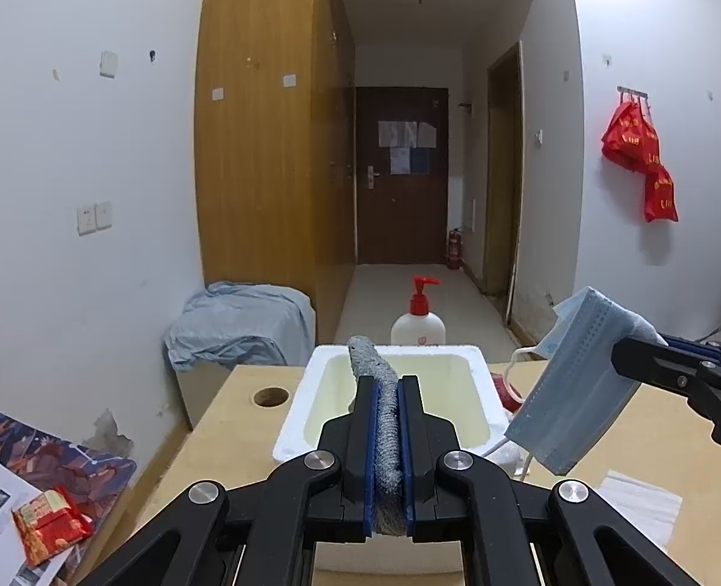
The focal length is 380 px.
Guess how far the spot at 495,112 is from the lens. A rough figure will do.
2.7 m
How far away from the viewer does the spot at 287,143 sit? A rough figure will do.
1.6 m
How long would a straight line from the spot at 336,215 to the spot at 661,527 be? A rough figure will do.
2.5 m
Need depth of the spot at 600,215 from the camera. A rough figure will do.
1.5 m
